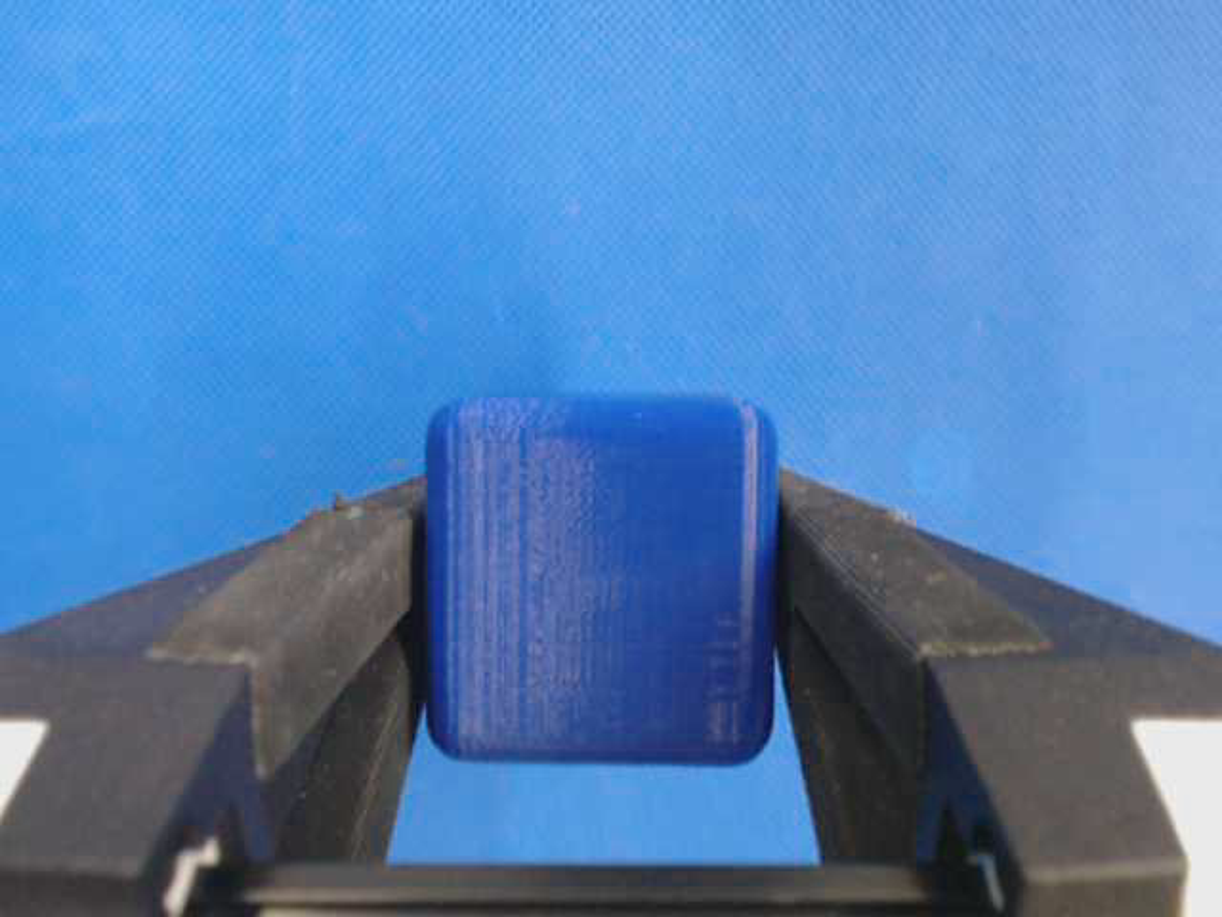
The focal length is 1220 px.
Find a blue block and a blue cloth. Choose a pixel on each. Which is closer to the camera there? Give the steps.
Blue block: at (604, 526), depth ≈ 12.9 cm
Blue cloth: at (919, 228), depth ≈ 20.6 cm
Depths: 12.9 < 20.6
Closer to the camera: blue block
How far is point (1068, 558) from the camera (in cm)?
21.1
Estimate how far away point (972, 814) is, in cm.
8.6
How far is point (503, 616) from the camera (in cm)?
12.9
